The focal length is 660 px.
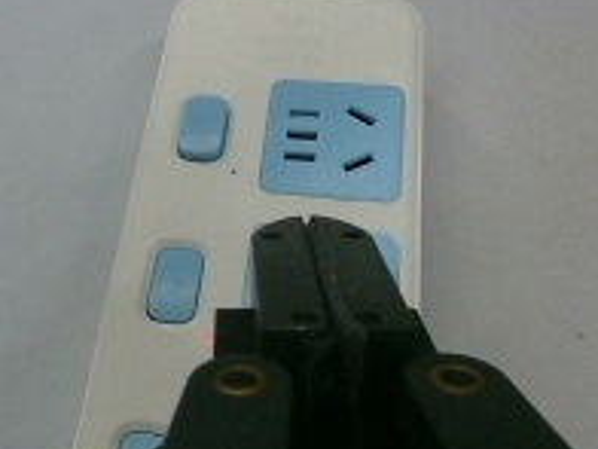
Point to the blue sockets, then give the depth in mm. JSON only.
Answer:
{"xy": [334, 142], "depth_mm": 166}

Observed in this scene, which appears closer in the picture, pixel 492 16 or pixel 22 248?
pixel 22 248

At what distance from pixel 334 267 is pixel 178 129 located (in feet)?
0.28

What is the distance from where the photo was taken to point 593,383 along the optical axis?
171 mm

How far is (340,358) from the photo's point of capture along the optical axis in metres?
0.08

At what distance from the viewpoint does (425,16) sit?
223 millimetres

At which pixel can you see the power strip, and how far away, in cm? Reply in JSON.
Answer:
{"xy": [279, 181], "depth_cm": 16.1}

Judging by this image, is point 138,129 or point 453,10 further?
point 453,10

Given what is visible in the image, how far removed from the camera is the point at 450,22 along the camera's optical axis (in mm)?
222

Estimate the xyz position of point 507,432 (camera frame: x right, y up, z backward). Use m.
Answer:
(0.020, -0.020, -0.065)

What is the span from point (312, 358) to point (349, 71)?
111 mm

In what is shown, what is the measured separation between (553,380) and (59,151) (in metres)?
0.15

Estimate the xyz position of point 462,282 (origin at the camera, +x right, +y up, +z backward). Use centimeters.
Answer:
(4.4, -1.6, -18.2)

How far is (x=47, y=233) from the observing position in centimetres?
18.8

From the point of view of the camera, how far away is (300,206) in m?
0.16

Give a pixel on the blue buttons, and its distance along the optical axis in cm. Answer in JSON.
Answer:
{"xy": [199, 132], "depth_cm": 16.6}

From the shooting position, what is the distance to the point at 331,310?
0.286 ft

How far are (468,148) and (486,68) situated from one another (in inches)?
1.22

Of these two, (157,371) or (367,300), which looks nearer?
(367,300)

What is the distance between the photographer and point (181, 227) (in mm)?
156
